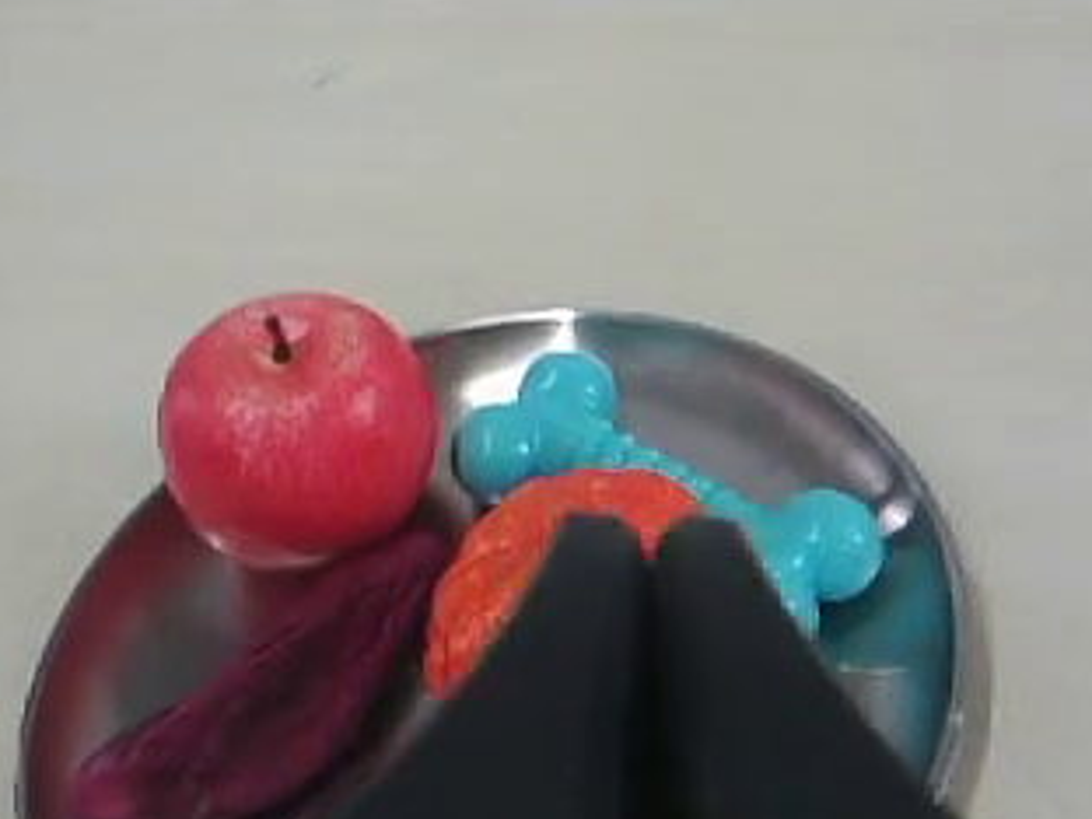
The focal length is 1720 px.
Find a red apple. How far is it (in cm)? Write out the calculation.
Location: (299, 400)
Opposite edges: (164, 472), (430, 383)
Apparent size = sqrt((430 - 164)^2 + (472 - 383)^2) = 280 px
Actual size: about 8.0 cm
Distance from the camera = focal length * actual size / apparent size = 1720 * 8.0 / 280 = 49.1 cm
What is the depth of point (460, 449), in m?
0.530
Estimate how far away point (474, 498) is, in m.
0.530
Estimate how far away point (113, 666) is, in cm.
50.0
